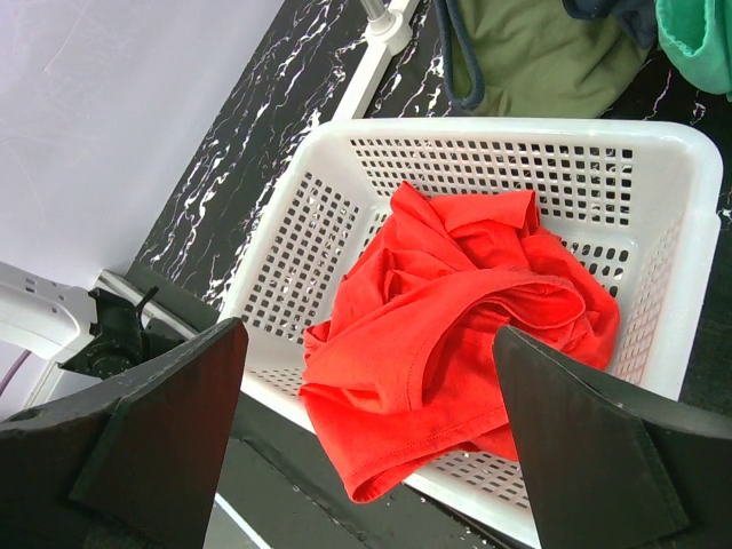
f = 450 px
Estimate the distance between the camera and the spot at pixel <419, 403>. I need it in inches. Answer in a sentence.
Relative to the camera, the spot at pixel <419, 403> sits at a depth of 11.2 inches.
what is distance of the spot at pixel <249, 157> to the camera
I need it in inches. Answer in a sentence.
From the lens, the spot at pixel <249, 157> is about 26.4 inches away.
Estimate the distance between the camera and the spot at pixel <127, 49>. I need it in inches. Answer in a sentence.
From the lens, the spot at pixel <127, 49> is about 27.2 inches away.
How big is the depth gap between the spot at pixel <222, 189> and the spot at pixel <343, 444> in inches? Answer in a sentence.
Seen from the camera, the spot at pixel <222, 189> lies further off than the spot at pixel <343, 444> by about 15.0 inches.
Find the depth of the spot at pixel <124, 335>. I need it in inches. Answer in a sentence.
The photo places the spot at pixel <124, 335> at a depth of 18.4 inches.
